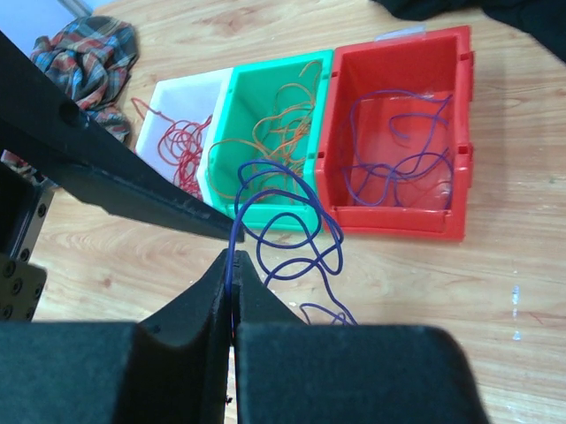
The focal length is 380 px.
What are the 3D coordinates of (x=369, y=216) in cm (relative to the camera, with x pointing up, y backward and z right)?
(-0.4, -34.8, 7.6)

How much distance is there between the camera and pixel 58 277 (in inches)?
21.49

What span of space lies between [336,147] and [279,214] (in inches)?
3.30

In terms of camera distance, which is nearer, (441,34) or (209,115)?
(441,34)

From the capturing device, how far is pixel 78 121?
113 mm

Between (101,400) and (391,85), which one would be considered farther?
(391,85)

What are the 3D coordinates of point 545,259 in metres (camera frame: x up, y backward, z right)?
(-0.038, -0.320, 0.209)

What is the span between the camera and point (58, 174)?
0.124m

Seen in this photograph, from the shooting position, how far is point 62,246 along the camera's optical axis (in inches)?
22.34

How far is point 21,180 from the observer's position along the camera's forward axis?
14.7cm

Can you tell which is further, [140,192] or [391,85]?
[391,85]

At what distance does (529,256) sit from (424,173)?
11.2 centimetres

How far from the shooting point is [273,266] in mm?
411

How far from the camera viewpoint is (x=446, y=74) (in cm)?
38.0

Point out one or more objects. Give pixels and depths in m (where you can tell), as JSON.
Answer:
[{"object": "thin purple cable", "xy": [286, 232]}, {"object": "white bin", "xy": [168, 92], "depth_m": 0.479}]

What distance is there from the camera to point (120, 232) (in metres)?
0.527

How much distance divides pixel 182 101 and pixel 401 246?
0.324 meters

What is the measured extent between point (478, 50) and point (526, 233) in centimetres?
20.1
